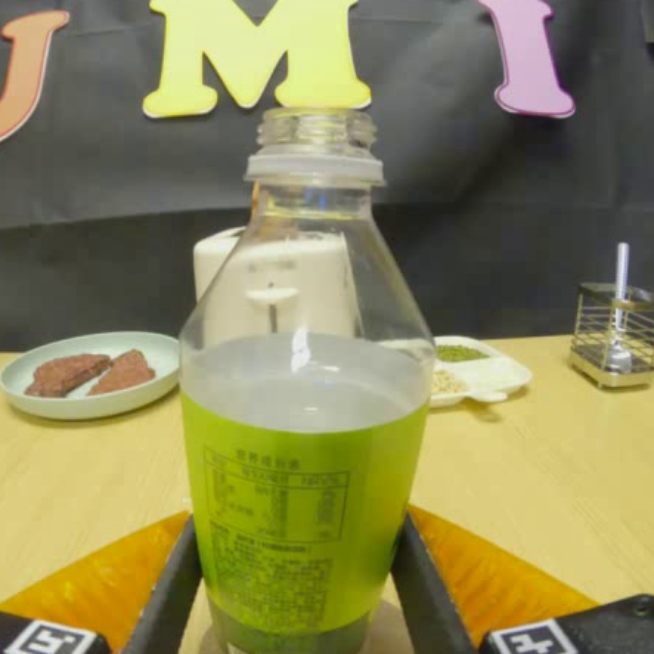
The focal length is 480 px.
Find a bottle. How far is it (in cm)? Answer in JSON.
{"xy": [306, 344], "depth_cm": 8.8}
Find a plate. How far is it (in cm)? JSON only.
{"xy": [76, 406], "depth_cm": 34.0}
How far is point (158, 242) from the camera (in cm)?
62.0
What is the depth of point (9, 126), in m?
0.550
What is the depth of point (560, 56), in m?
0.599
